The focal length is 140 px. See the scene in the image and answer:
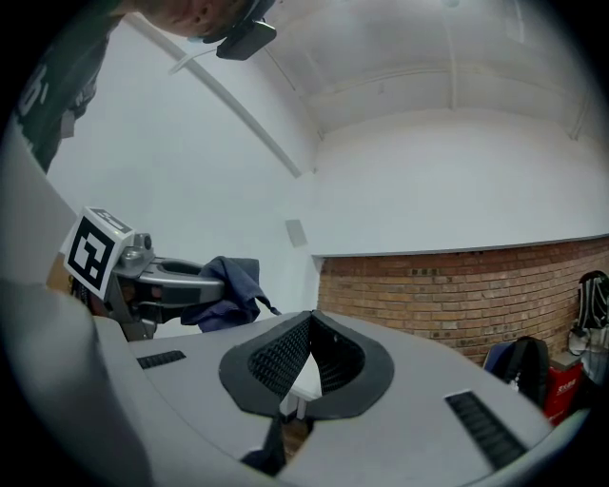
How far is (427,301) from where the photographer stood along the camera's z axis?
29.01 inches

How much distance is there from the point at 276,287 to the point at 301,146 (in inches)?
54.17

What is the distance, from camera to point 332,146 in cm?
157.4

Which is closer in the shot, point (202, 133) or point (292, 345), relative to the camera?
point (292, 345)

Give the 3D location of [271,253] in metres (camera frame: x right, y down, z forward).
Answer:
(-0.269, 0.090, 1.029)

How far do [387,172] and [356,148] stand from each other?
52.8cm

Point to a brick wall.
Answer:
(476, 284)

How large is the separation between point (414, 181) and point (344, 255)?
2.606ft

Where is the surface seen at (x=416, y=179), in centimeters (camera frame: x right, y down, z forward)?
(82.8, -47.7, 90.8)

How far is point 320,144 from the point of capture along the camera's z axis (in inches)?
67.79

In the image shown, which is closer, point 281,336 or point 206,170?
point 281,336

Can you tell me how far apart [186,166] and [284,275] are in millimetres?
967

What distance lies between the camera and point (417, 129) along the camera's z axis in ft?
3.362

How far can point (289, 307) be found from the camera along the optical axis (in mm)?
1034

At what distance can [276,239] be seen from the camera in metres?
1.079

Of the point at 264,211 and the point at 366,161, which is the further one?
the point at 366,161

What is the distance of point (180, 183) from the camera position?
55.4 centimetres

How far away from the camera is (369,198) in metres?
1.073
